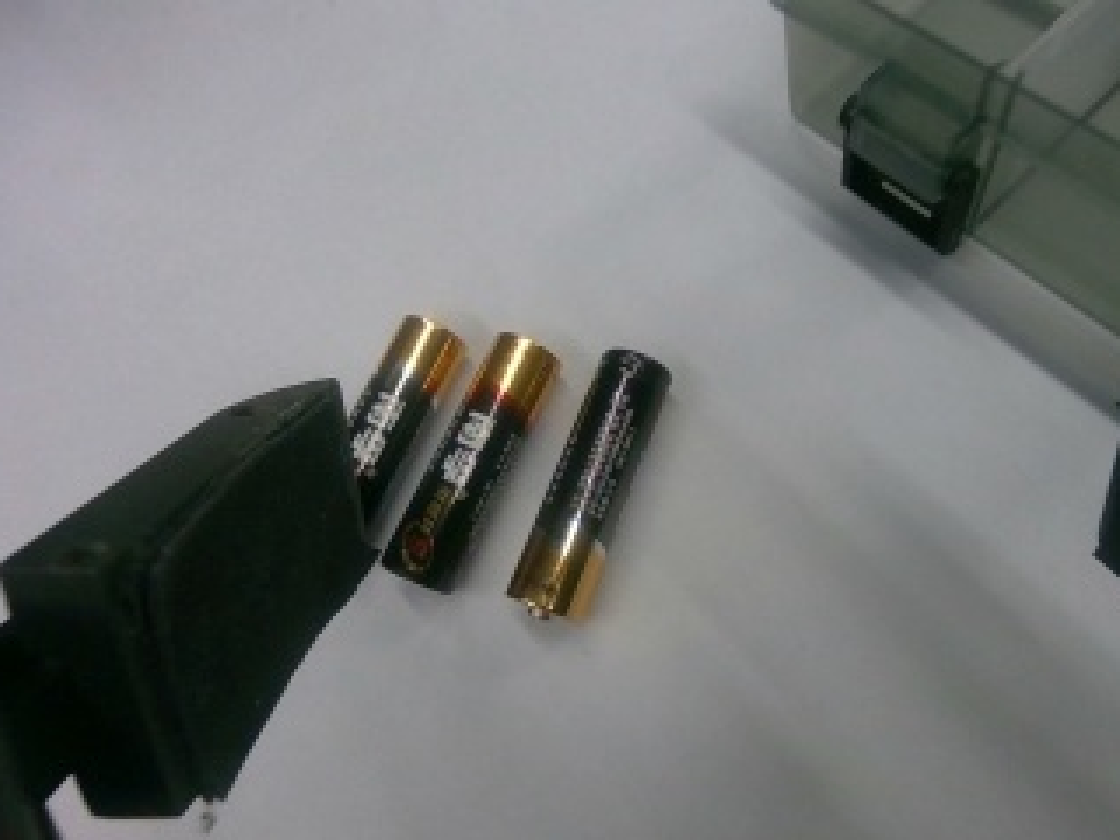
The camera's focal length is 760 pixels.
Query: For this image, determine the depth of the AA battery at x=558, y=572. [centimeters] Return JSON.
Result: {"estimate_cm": 13.0}
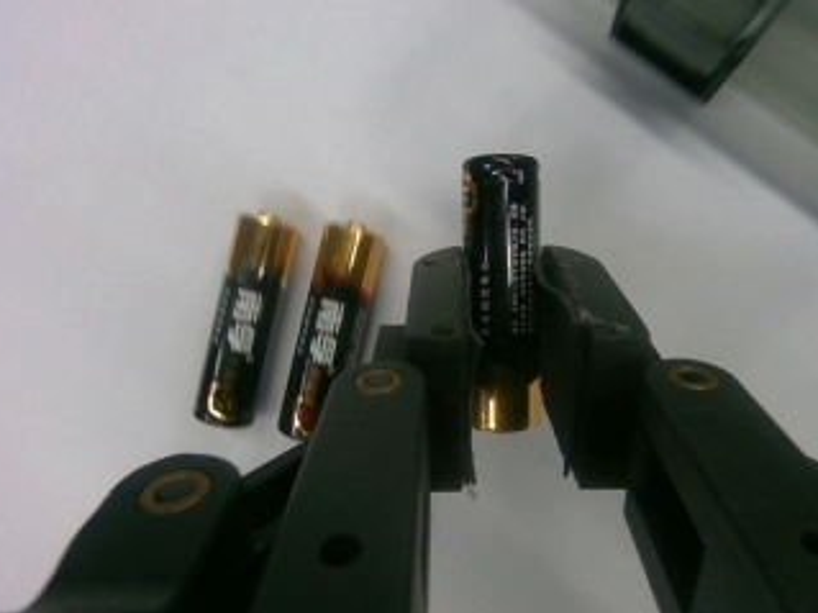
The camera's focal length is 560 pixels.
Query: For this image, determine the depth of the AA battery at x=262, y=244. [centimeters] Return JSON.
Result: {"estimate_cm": 12.7}
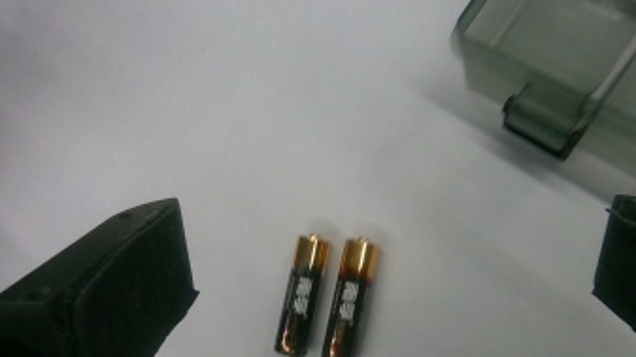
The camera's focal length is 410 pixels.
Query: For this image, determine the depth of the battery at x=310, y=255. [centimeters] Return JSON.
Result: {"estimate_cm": 16.9}
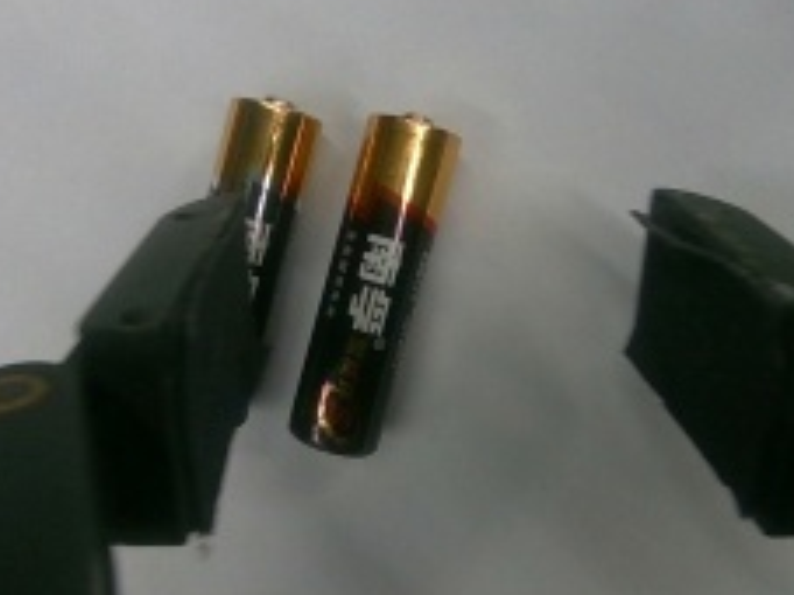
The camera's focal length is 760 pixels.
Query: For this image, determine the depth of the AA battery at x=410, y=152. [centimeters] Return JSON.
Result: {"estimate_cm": 10.9}
